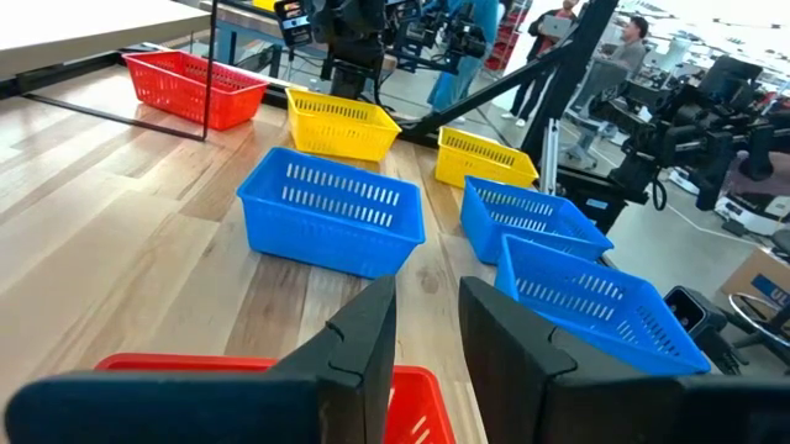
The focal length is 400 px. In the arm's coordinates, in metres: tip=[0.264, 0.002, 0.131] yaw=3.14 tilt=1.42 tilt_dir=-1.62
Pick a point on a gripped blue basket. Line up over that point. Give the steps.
Gripped blue basket: at (503, 209)
Where the gripper would land: below the picture
Offset right in the picture: about 0.171 m
Offset up in the picture: about 0.389 m
Picture right, in the arm's axes = (cos(yaw), sin(yaw)) = (cos(3.14), sin(3.14)) = (-1.000, 0.002)
Picture up, in the arm's axes = (-sin(yaw), cos(yaw)) = (-0.002, -1.000)
Move = offset right * picture right + offset up * picture up = 0.171 * (-1.000, 0.002) + 0.389 * (-0.002, -1.000) = (-0.172, -0.389) m
Goal = tip + move = (0.264, 0.002) + (-0.172, -0.389) = (0.092, -0.387) m
Length of the move = sqrt((-0.172)^2 + (-0.389)^2) = 0.425 m
Lined up before the move (within 0.02 m)? 0.425 >= 0.02, so no
